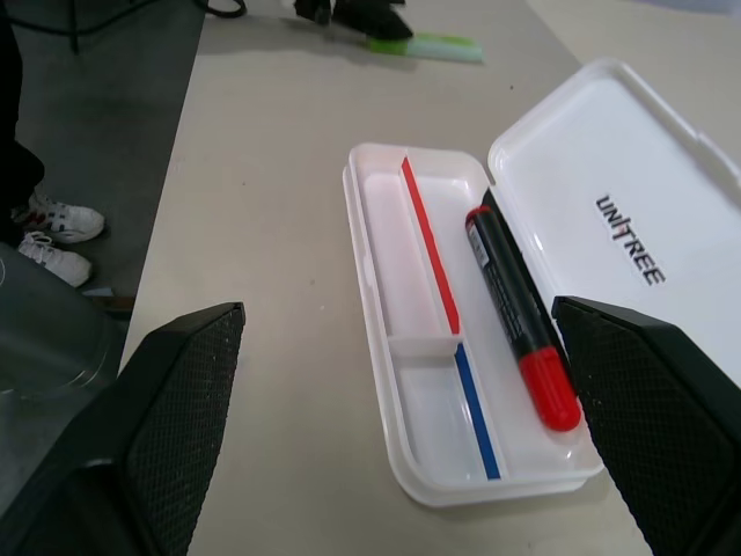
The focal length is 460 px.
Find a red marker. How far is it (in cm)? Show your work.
Pixel: (519, 322)
Endpoints: (477, 209), (566, 430)
Size in the image = √((566 - 477)² + (430 - 209)²) = 238 px
True size ≈ 12.7 cm
Depth = focal length · true size / size in the image = 460 · 12.7 / 238 = 24.5 cm
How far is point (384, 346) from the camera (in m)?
0.204
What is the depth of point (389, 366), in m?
0.198
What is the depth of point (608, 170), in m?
0.240
